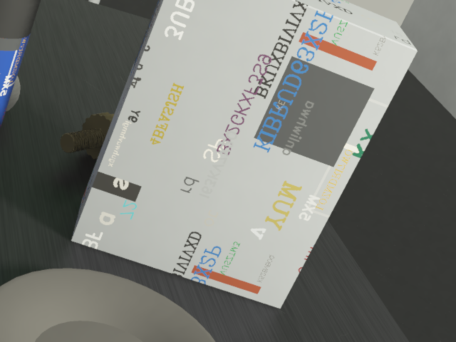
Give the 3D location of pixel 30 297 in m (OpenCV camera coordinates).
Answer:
(-0.113, 0.072, 0.477)

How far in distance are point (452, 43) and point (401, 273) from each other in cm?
265.0

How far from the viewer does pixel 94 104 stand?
0.776 m

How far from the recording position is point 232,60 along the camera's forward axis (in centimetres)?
51.2

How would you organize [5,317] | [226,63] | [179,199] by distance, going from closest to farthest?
[5,317]
[226,63]
[179,199]

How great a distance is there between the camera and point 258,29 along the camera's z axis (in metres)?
0.503

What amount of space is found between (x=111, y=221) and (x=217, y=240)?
0.240 ft

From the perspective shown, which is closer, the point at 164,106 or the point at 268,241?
the point at 164,106

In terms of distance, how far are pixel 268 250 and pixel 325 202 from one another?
0.053m

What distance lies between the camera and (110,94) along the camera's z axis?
0.812 meters

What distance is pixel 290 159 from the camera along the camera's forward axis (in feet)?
1.783

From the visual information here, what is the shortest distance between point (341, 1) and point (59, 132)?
274mm

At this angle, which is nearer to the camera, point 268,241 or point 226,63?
point 226,63

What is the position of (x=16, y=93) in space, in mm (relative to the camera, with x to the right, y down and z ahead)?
(-169, -62, 665)

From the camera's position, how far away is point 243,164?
54.4 cm

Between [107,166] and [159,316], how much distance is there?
10.4 centimetres

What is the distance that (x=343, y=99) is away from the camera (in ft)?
1.724

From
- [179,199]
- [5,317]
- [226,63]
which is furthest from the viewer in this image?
[179,199]

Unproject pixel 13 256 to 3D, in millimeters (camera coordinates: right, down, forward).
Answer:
(-135, 54, 526)

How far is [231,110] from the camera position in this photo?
1.728 feet

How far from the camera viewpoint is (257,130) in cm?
53.3

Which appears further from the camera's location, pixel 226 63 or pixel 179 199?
pixel 179 199

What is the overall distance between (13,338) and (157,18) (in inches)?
7.94
